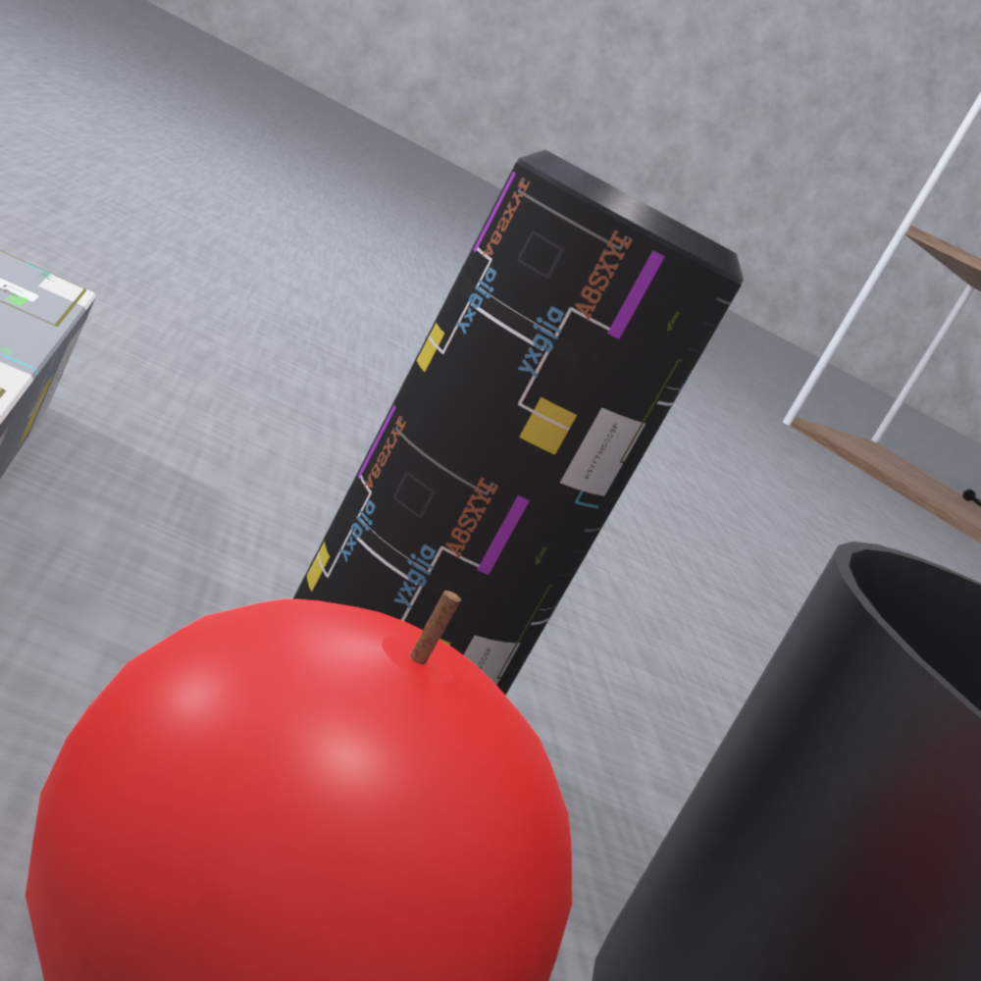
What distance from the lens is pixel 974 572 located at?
3.454ft

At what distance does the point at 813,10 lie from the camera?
3.06m

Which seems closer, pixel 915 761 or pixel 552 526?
pixel 915 761

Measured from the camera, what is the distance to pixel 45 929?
0.507 ft

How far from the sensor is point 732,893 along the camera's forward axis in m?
0.21

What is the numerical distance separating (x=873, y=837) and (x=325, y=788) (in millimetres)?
86

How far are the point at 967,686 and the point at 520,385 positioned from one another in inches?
5.44

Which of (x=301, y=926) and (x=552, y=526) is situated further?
(x=552, y=526)

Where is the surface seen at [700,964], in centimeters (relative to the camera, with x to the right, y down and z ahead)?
(3.4, 7.8, 20.8)

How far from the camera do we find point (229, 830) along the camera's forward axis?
144 mm

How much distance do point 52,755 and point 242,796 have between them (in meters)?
0.10

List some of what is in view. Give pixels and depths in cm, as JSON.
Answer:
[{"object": "can", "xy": [525, 412], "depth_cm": 24.8}]

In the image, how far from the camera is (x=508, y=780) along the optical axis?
16.1cm

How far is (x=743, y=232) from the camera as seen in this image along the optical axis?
321.7 cm

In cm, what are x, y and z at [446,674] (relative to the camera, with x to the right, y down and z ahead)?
(-0.6, 2.5, 16.9)

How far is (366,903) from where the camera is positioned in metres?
0.14

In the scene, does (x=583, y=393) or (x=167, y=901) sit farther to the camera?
(x=583, y=393)
